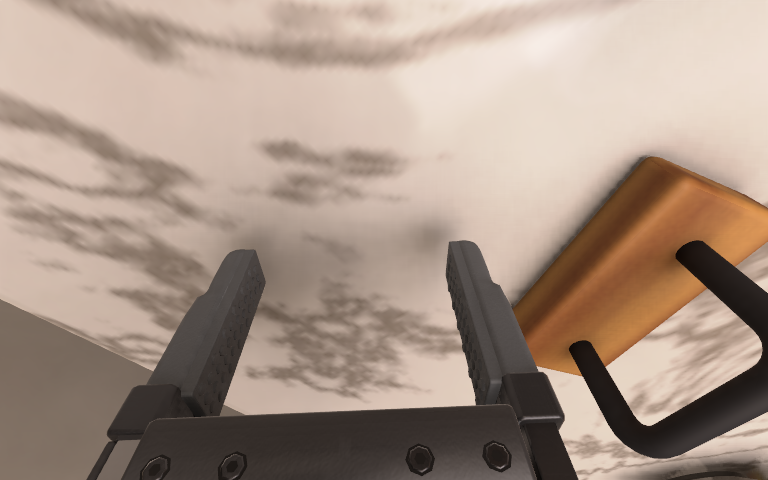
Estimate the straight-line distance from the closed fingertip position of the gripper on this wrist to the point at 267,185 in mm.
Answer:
44

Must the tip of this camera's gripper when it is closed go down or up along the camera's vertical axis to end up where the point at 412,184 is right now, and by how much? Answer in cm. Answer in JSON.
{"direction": "up", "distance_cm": 2.9}

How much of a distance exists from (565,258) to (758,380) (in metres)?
0.066

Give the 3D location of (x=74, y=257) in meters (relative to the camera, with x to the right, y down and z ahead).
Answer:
(-0.132, 0.007, 0.149)

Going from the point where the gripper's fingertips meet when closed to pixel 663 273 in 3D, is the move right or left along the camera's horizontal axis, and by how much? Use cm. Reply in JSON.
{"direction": "right", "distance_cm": 11.8}

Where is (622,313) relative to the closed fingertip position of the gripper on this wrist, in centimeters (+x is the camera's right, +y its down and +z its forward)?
(11.2, 2.3, 1.7)

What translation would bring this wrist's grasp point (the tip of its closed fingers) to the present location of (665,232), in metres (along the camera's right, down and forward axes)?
(0.109, -0.011, -0.008)

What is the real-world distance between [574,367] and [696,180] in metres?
0.100

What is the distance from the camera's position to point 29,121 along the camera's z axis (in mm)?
115

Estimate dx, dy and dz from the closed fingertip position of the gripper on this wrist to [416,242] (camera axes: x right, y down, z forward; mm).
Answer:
(25, -7, 19)

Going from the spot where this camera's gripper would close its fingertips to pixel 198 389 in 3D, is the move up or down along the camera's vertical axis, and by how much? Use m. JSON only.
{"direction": "down", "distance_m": 0.027}

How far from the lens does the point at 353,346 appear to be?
0.627 ft

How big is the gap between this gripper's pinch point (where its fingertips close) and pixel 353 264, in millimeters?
26

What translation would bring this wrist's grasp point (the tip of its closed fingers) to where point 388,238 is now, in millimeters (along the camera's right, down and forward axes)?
(13, -9, 18)

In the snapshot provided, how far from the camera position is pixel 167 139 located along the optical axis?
0.119m

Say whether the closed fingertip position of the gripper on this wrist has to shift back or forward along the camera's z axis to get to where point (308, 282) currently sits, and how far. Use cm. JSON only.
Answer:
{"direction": "forward", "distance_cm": 3.2}

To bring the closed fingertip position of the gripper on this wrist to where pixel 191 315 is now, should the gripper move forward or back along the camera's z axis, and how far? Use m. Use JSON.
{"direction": "back", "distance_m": 0.031}

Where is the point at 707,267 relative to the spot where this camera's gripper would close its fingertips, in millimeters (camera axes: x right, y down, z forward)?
(119, 1, -14)

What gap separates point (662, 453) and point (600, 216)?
3.27 inches

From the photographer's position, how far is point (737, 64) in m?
0.110
